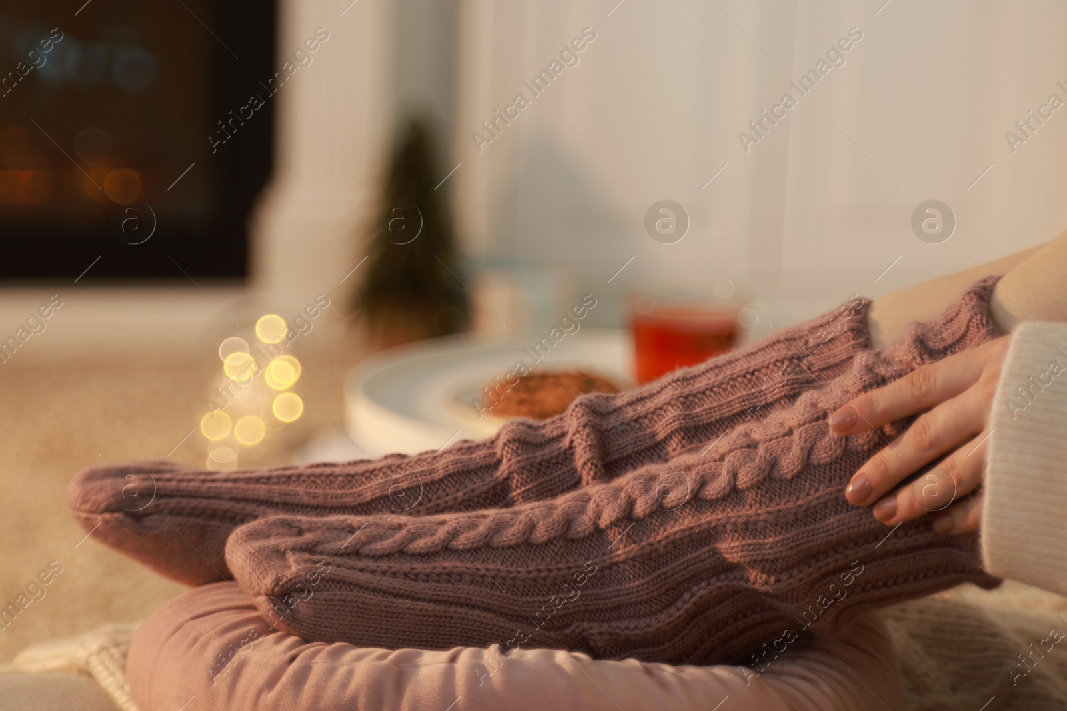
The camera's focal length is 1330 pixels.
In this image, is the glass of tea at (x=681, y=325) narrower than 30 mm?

no

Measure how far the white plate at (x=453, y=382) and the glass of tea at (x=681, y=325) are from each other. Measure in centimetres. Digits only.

15.7

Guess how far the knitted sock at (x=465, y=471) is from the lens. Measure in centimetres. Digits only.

66.6

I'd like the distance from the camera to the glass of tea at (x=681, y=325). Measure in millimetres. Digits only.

881

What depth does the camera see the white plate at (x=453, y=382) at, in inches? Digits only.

35.1

